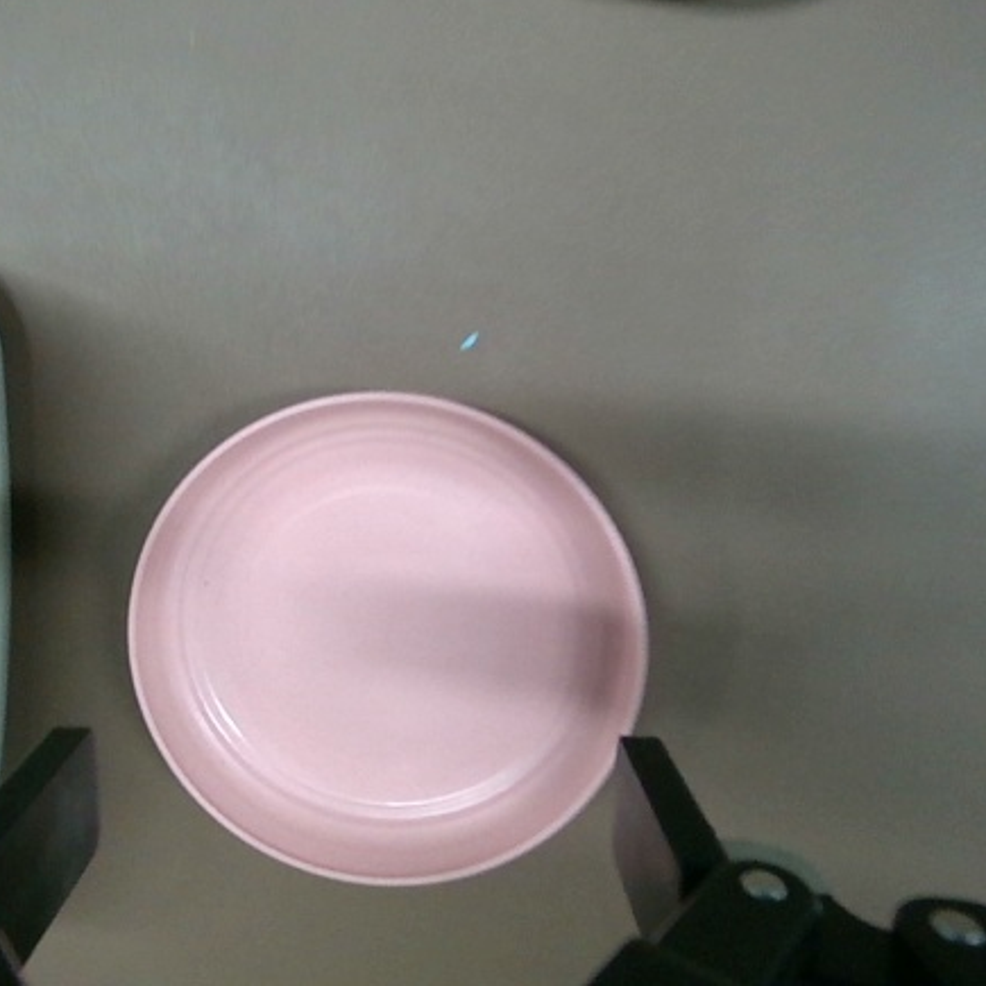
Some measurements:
Prompt: Give me the fingertip distance to the pink plate near 388,633.
Response: ~19.3cm

